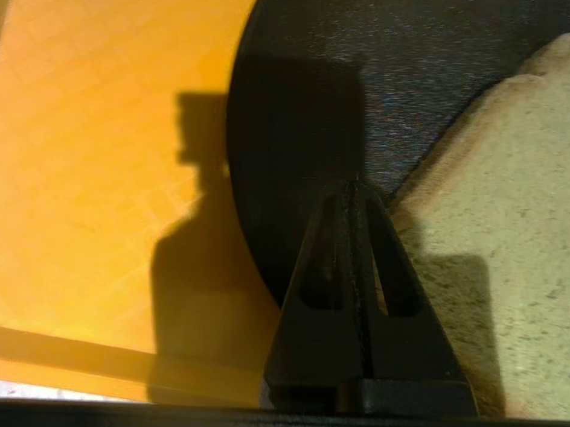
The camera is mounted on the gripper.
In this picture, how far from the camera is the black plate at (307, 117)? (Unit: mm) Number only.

130

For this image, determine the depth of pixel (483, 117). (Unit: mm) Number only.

134

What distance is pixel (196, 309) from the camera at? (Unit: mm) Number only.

141

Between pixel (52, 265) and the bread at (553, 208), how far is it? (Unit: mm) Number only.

173

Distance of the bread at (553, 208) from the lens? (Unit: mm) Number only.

127

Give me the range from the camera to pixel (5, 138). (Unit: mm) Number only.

139

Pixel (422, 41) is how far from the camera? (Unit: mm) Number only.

137

